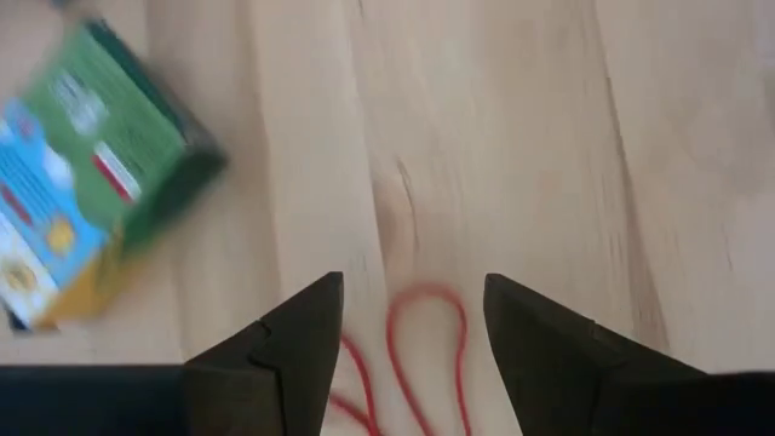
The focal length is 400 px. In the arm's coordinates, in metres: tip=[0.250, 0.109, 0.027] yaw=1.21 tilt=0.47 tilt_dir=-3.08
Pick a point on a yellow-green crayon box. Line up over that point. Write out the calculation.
Yellow-green crayon box: at (112, 158)
Where the gripper would land: (432, 276)
Error right in the image ≈ -0.117 m
Error up in the image ≈ 0.043 m
Image right, in the arm's axes = (cos(yaw), sin(yaw)) = (cos(1.21), sin(1.21)) = (0.353, 0.936)
Image up, in the arm's axes = (-sin(yaw), cos(yaw)) = (-0.936, 0.353)
Move = error right × image right + error up × image up = -0.117 × (0.353, 0.936) + 0.043 × (-0.936, 0.353) = (-0.082, -0.094) m
Target = tip + move = (0.250, 0.109) + (-0.082, -0.094) = (0.168, 0.015) m
Distance to move = √((-0.082)² + (-0.094)²) = 0.125 m
Lined up before moving (within 0.02 m)? 0.125 ≥ 0.02, so no
